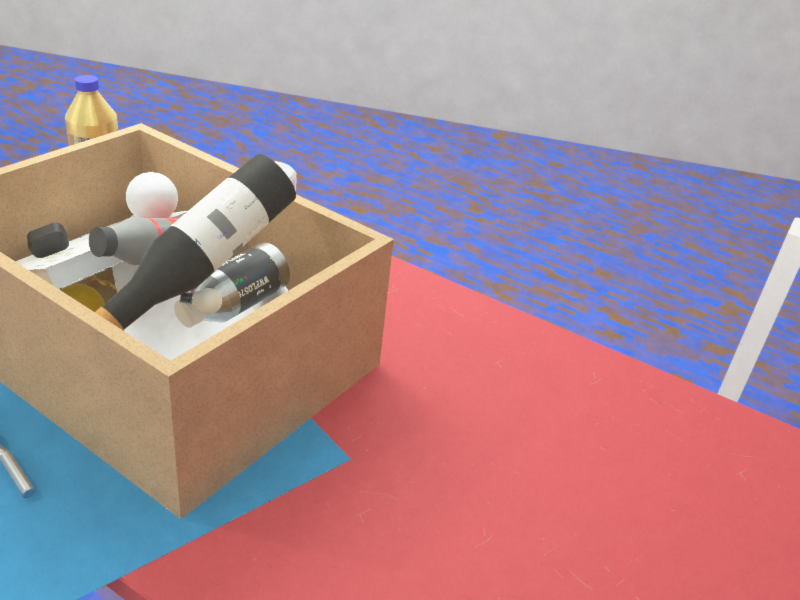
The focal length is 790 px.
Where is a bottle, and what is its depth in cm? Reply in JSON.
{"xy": [240, 284], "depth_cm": 80.9}
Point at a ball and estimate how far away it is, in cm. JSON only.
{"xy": [151, 196], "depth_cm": 87.9}
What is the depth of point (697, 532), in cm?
76.7
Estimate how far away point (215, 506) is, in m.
0.734
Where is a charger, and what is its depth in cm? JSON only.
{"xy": [47, 240], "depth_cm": 85.9}
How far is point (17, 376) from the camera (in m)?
0.805
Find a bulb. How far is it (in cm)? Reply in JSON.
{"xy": [203, 300], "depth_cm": 76.6}
